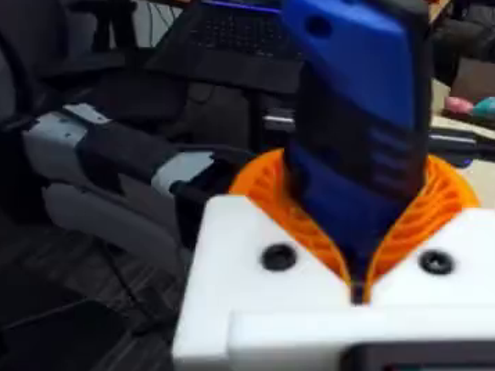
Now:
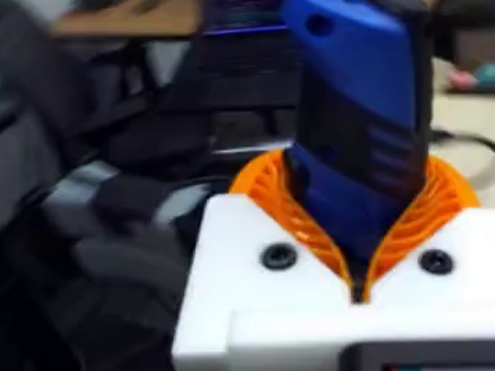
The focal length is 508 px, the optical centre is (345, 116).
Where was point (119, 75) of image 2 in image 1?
[96, 27]
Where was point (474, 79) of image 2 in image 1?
[473, 107]
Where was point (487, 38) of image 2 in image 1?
[488, 69]
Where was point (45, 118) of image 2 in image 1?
[10, 53]
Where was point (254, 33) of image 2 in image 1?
[258, 13]
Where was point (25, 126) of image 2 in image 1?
out of view
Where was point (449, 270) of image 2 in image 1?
on the gripper
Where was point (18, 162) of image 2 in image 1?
out of view
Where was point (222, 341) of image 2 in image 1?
on the gripper
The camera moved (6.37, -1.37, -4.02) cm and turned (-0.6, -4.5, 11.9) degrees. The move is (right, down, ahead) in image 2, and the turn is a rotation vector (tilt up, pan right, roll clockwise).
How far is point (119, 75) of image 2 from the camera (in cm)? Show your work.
In image 1: (96, 27)
Lens distortion: small
Corrected for the turn = (96, 27) rotated by (0.6, 4.5, -11.9) degrees = (130, 72)
Shift in x = 130 − 119 = 11 px
Pixels from centre = 130 − 345 = -215 px
Depth = (focal length × move right − pixels from centre × move ahead) / shift = (508 × 6.37 − (-215) × (-4.02)) / 11 = (3235.96 − 864.3) / 11 = 2371.66 / 11 = 215.6 cm
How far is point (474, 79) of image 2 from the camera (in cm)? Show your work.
In image 1: (473, 107)
Lens distortion: small
Corrected for the turn = (473, 107) rotated by (0.6, 4.5, -11.9) degrees = (511, 70)
Shift in x = 511 − 474 = 37 px
Pixels from centre = 511 − 345 = 166 px
Depth = (focal length × move right − pixels from centre × move ahead) / shift = (508 × 6.37 − 166 × (-4.02)) / 37 = (3235.96 − (-667.32)) / 37 = 3903.28 / 37 = 105.5 cm
